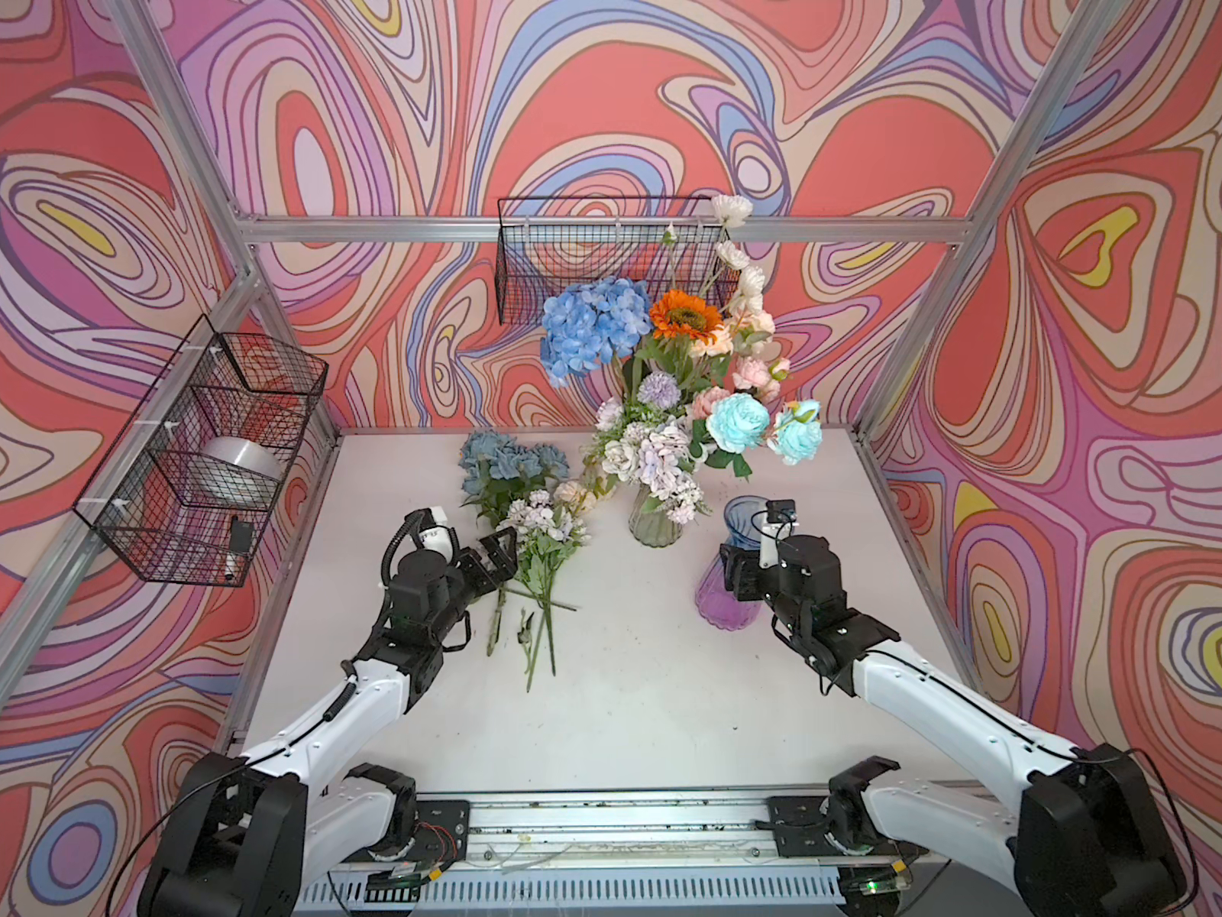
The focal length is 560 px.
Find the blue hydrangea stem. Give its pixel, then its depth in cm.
(589, 324), 72.2 cm
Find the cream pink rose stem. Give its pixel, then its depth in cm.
(745, 332), 85.3 cm
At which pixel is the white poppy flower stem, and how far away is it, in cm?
(731, 208), 76.7 cm
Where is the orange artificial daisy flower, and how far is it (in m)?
(677, 312), 0.771 m
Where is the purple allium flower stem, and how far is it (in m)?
(658, 389), 0.822 m
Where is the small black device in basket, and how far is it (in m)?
(240, 536), 0.741 m
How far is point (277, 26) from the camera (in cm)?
73.6
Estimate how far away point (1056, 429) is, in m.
0.782
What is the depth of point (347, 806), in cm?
57.1
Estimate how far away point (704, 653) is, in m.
0.915
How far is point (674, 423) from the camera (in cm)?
79.7
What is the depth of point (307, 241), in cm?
95.5
